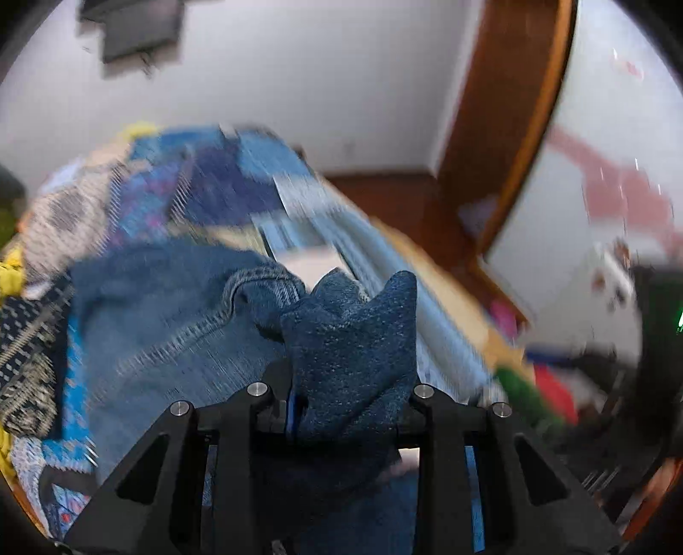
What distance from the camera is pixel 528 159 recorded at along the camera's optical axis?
785 millimetres

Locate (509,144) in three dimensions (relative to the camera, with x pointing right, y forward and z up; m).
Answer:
(1.120, 1.317, 0.873)

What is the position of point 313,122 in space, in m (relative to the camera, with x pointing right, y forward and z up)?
(-0.169, 1.368, 0.909)

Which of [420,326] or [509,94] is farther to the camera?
[509,94]

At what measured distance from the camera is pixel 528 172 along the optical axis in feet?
2.733

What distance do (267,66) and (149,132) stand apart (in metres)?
0.686

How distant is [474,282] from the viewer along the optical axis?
121.5 cm

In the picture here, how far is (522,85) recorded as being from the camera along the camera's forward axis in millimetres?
1036

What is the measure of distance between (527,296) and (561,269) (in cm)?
23.6

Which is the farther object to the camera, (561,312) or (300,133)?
(300,133)

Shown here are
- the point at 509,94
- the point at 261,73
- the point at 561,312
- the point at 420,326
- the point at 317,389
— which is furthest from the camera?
the point at 509,94

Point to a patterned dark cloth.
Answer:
[25,358]

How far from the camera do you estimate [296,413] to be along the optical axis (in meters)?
0.072

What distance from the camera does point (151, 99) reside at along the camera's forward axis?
0.792m

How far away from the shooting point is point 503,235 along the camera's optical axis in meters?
1.057

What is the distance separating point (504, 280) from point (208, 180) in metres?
1.266

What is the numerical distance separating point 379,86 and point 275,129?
0.731m

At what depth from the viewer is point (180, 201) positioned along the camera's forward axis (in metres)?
0.377
